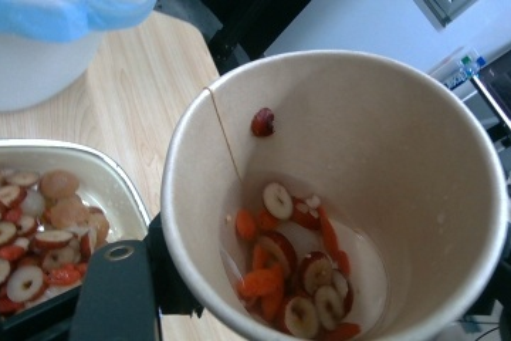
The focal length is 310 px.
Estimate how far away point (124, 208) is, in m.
0.22
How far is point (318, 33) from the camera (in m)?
1.63
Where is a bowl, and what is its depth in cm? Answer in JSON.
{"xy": [378, 145], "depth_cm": 11.6}
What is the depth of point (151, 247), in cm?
7.3
